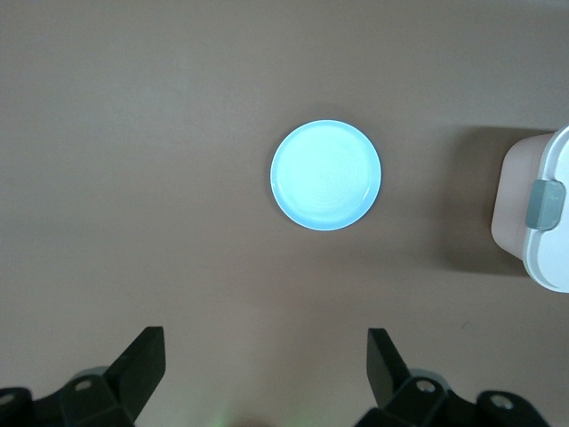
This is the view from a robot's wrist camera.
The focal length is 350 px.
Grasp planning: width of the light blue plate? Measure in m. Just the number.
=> 0.186
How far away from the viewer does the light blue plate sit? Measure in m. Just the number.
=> 0.591
